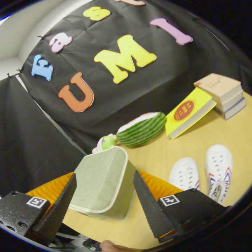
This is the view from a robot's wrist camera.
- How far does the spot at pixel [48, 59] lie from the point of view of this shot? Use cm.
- 65.0 cm
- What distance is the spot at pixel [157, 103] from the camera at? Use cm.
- 74.5 cm
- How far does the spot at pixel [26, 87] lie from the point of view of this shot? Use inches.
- 32.3 in
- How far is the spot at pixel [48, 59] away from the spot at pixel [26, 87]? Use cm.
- 50.7 cm
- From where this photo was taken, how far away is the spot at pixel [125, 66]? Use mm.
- 649 mm
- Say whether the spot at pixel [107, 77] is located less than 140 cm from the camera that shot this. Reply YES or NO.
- YES
